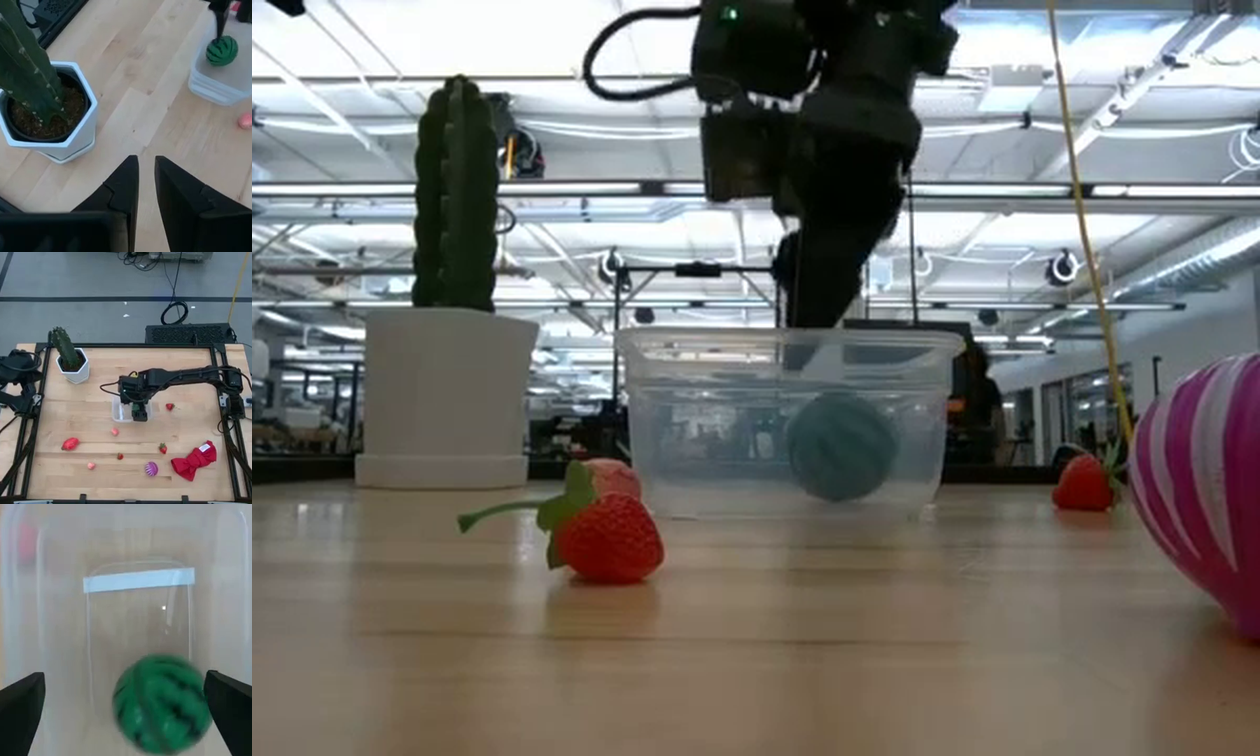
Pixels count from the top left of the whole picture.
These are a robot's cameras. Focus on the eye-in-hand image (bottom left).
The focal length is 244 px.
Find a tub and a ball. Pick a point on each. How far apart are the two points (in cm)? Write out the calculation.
Tub: at (47, 593), depth ≈ 19.5 cm
Ball: at (161, 703), depth ≈ 13.7 cm
Difference in the image plane ≈ 10.6 cm
Depth difference = 19.5 - 13.7 = 5.8 cm
Total distance = √(difference in the image plane² + depth difference²) = √(10.6² + 5.8²) = 12.1 cm
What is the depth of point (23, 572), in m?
0.196
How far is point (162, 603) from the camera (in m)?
0.182
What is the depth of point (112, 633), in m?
0.190
